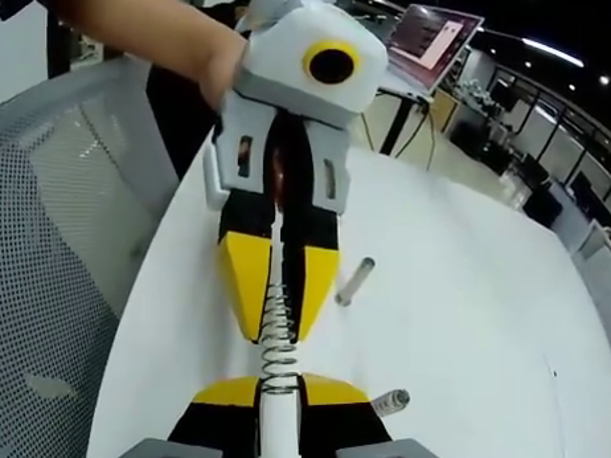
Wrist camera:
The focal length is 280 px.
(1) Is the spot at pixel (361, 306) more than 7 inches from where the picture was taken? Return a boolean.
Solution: true
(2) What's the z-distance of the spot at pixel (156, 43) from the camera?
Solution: around 7.2 inches
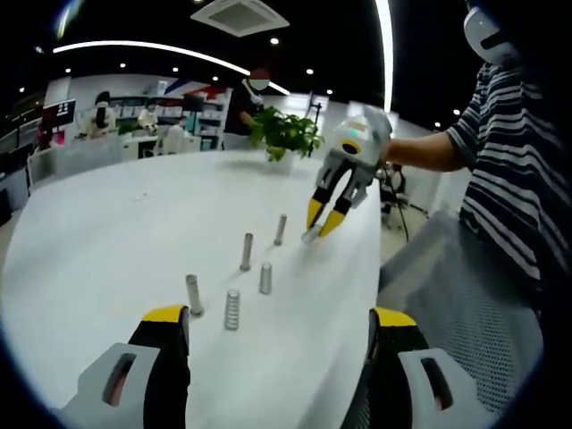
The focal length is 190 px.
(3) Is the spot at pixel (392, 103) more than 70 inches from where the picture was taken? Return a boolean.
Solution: true
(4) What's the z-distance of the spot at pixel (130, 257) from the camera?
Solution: around 8.6 inches
